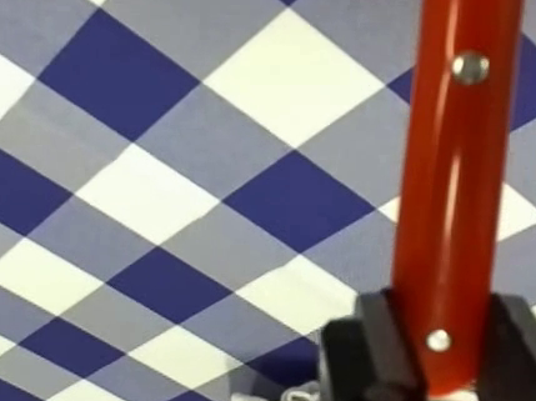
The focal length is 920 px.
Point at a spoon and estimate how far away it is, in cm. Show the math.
Position in the image: (465, 143)
Opposite edges: (414, 92), (511, 103)
Size in the image = √((511 - 414)² + (103 - 92)²) = 98 px
Real size ≈ 1.6 cm
Depth = focal length × real size / size in the image = 920 × 1.6 / 98 = 15.0 cm
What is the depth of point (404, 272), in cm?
16.1
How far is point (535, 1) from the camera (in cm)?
24.9
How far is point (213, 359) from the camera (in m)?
0.431
